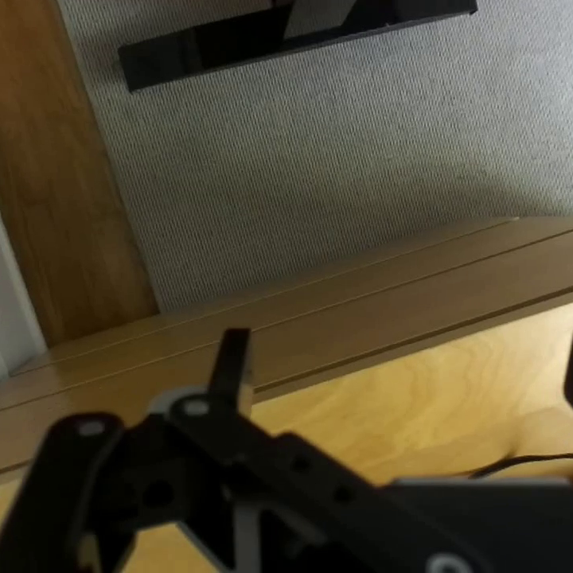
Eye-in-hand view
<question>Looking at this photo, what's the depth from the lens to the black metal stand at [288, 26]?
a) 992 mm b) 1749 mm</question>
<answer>a) 992 mm</answer>
